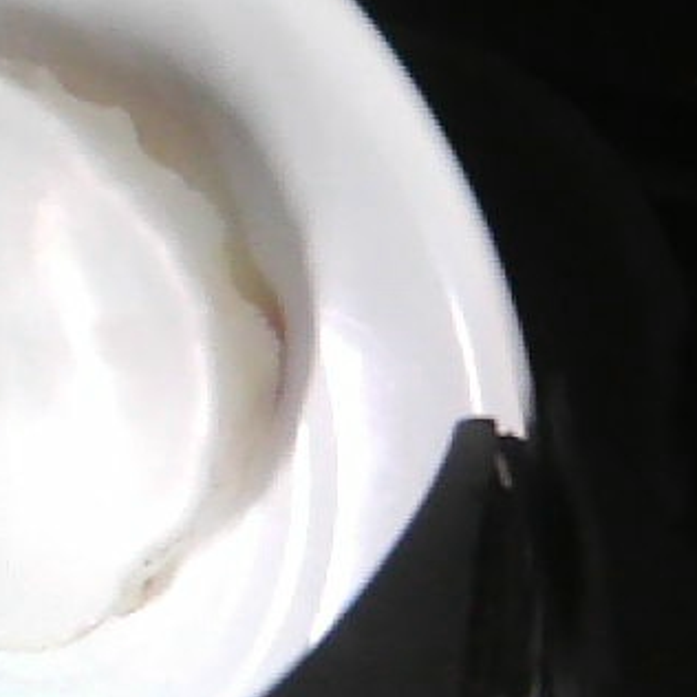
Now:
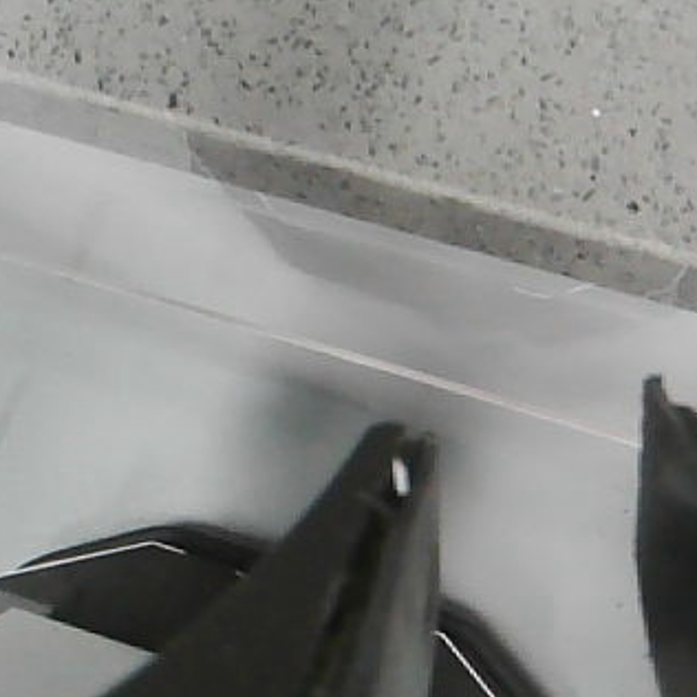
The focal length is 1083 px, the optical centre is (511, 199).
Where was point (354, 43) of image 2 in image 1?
out of view
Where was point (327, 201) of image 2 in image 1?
out of view
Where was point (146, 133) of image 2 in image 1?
out of view
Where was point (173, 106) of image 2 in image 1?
out of view
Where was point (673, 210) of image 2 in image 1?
out of view
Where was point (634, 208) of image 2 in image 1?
out of view
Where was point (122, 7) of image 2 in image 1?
out of view
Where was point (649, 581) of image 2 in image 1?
on the gripper
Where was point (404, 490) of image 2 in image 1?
on the gripper
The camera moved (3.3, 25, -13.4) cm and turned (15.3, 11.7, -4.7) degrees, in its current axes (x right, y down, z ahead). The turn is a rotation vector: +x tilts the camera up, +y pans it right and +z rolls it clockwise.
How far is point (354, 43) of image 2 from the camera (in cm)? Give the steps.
Same point in image 1: out of view, so can't triangulate
Estimated depth ≈ 26.4 cm
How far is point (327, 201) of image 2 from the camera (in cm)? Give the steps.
Same point in image 1: out of view, so can't triangulate
Estimated depth ≈ 26.5 cm
